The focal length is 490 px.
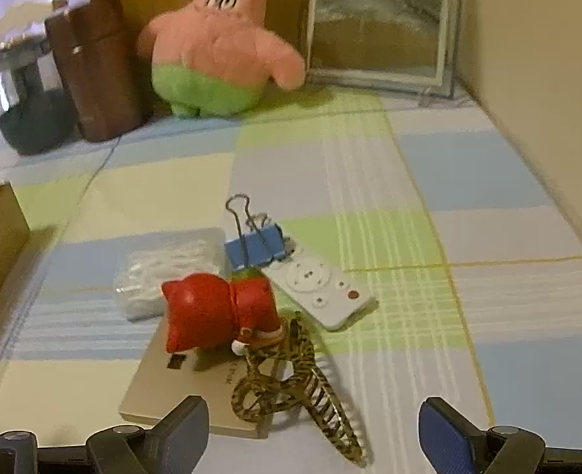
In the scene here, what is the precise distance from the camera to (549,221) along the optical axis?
37.0cm

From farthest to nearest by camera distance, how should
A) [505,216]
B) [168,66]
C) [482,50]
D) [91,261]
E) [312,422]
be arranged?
[168,66] > [482,50] > [91,261] > [505,216] > [312,422]

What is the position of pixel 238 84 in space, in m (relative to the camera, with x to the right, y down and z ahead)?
(-0.064, -0.185, 0.580)

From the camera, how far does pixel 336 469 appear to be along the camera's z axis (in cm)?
23.2

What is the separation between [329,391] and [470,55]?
50.7 cm

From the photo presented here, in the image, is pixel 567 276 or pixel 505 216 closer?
pixel 567 276

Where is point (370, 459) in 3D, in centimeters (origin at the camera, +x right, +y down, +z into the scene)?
(4.0, 11.3, 23.3)

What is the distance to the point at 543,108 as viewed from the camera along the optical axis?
1.304 ft

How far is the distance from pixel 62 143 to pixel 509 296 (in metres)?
0.627

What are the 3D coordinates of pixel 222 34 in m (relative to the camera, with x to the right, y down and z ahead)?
(-0.083, -0.242, 0.557)

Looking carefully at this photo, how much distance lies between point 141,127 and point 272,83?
0.193 meters

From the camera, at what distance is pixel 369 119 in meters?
0.559

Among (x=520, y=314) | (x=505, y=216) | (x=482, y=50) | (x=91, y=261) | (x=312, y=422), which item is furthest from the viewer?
(x=482, y=50)

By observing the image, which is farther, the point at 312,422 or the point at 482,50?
the point at 482,50

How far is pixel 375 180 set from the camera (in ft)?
1.480

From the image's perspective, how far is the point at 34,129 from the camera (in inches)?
24.87

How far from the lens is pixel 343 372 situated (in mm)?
282

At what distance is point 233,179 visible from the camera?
0.492 meters

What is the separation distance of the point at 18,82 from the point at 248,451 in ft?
2.041

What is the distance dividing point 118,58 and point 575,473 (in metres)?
0.663

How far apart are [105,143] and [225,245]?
1.202ft

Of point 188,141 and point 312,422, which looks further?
point 188,141

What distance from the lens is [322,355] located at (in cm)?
29.5
